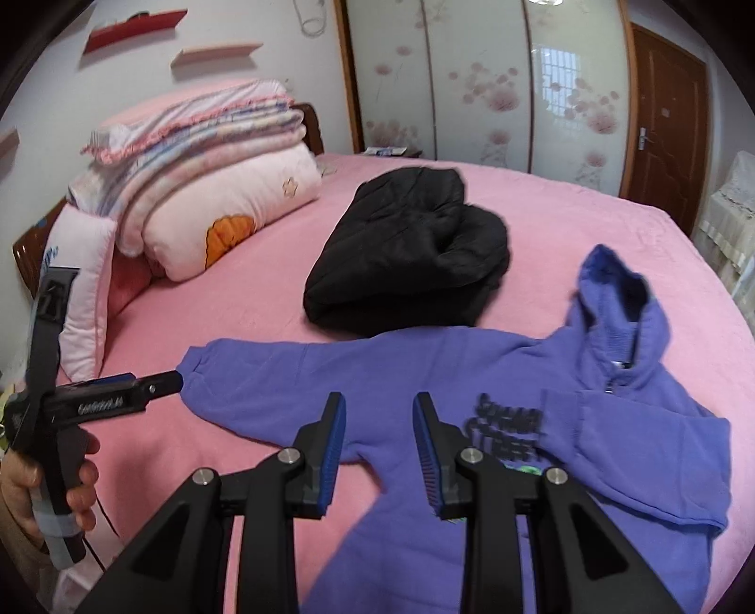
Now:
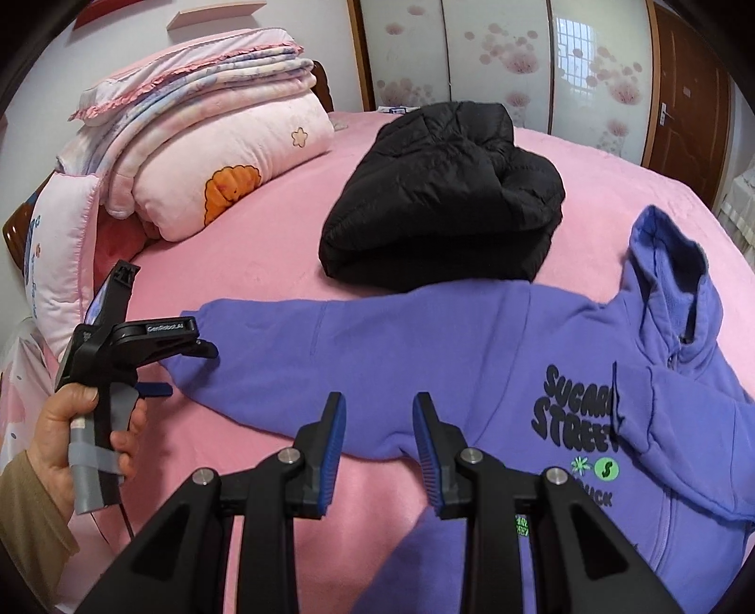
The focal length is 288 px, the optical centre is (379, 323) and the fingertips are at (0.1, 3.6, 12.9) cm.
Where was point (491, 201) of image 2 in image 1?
[427, 268]
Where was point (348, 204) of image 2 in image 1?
[325, 266]
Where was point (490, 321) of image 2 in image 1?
[430, 359]
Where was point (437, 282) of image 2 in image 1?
[394, 329]
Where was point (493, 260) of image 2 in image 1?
[438, 310]
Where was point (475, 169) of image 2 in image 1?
[417, 241]
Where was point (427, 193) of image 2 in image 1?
[381, 262]
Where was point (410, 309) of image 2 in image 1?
[371, 350]
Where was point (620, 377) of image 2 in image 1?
[549, 401]
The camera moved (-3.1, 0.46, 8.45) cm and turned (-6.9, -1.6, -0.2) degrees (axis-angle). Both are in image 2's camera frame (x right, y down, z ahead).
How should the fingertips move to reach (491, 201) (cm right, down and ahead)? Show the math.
Same point in image 1: (427, 268)
Lens distortion: too large to triangulate
Depth by eye ≈ 21.1 cm
Right of the camera ≈ 9.3 cm
Down from the camera ≈ -10.1 cm
From the fingertips = (right, down, depth) − fingertips = (9.3, -10.1, 21.1) − (0.1, 3.6, 12.9) = (9.2, -13.7, 8.2) cm
Between the fingers? no
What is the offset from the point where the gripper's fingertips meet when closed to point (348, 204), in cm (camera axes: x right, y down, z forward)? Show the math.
Same point in image 1: (325, 266)
Lens distortion: too large to triangulate
Depth by eye ≈ 29.5 cm
Right of the camera ≈ -3.4 cm
Down from the camera ≈ -13.0 cm
From the fingertips = (right, down, depth) − fingertips = (-3.4, -13.0, 29.5) − (0.1, 3.6, 12.9) = (-3.5, -16.6, 16.6) cm
Between the fingers? no
